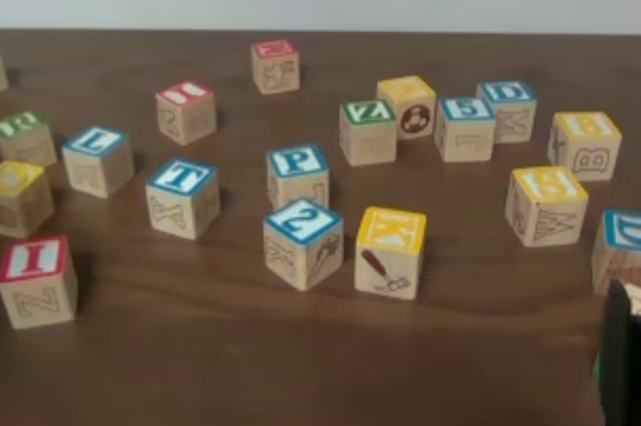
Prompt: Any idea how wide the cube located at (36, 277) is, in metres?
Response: 0.033 m.

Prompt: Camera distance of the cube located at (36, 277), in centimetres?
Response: 31.7 cm.

